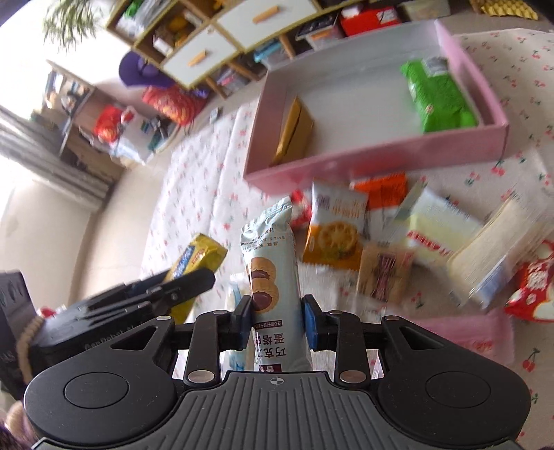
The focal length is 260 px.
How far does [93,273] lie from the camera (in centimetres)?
174.5

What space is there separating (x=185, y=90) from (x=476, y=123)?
1482 millimetres

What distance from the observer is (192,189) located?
40.6 centimetres

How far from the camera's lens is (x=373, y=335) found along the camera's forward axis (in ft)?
0.27

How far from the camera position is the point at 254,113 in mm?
373

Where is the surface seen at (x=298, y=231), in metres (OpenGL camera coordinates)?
(0.019, 0.007, -0.240)

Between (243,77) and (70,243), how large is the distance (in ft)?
7.06

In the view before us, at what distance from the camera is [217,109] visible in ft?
3.90

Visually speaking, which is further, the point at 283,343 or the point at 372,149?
the point at 372,149

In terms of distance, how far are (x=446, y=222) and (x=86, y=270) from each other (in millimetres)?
2597

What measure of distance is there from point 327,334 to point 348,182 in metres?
0.17

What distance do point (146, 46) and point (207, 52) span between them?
32.7cm

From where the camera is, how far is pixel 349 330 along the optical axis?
0.261 ft

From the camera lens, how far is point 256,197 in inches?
11.86

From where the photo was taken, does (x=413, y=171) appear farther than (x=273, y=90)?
No

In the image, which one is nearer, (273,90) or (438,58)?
(438,58)

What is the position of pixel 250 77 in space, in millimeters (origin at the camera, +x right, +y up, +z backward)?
(-134, 775, -1068)

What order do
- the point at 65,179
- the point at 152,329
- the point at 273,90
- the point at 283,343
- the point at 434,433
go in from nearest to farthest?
the point at 434,433
the point at 152,329
the point at 283,343
the point at 273,90
the point at 65,179

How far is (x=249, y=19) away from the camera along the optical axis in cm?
73.0

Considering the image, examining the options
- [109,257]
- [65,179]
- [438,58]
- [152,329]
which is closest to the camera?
[152,329]

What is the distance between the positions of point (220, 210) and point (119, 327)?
23.9 centimetres

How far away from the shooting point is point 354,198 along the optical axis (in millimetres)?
202

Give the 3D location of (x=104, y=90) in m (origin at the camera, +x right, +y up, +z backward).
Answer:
(-1.273, 1.089, -1.340)
